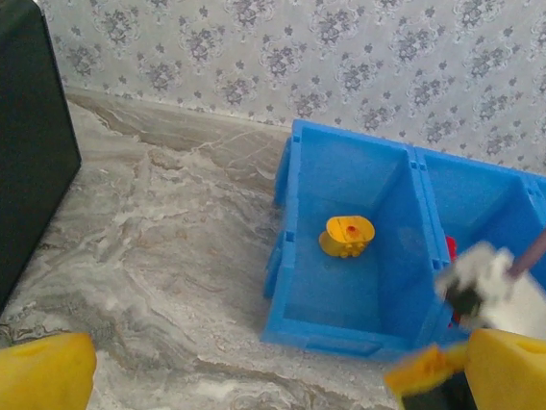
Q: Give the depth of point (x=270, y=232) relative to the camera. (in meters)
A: Point (x=270, y=232) has a depth from the camera of 0.478 m.
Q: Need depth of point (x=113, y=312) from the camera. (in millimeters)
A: The z-distance from the camera to point (x=113, y=312) is 375 mm.
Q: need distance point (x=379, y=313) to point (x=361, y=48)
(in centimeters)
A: The straight-line distance between point (x=379, y=313) and point (x=361, y=48) is 36.1 cm.
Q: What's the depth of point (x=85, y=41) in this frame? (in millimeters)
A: The depth of point (x=85, y=41) is 539 mm.
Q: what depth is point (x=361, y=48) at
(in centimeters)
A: From where the picture was taken, point (x=361, y=48) is about 53.6 cm away.
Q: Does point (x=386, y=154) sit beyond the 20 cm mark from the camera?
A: yes
